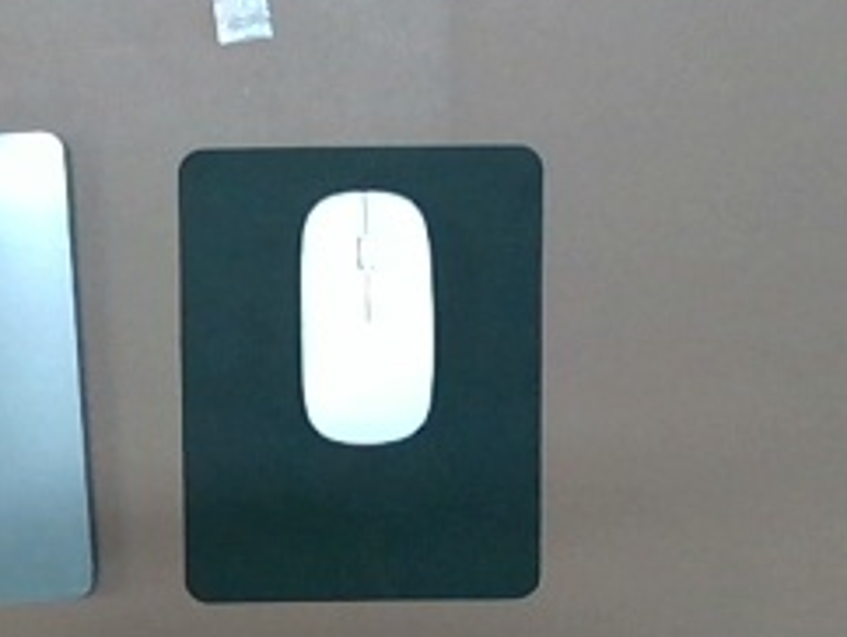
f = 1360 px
Hey, how wide's the mouse near (362, 313)? My estimate is 2.3 inches.
Compute the depth of the mouse near (362, 313) in camera coordinates. About 24.1 inches from the camera.
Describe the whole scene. A white computer mouse rests on a dark mat on a plain brownish-grey surface. Part of a flat silvery object with a rounded corner shows at the left edge. A small whitish scrap is partly visible at the top.
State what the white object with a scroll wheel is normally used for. It is used to move the pointer and click on things on a computer.
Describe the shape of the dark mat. Rectangle with rounded corners
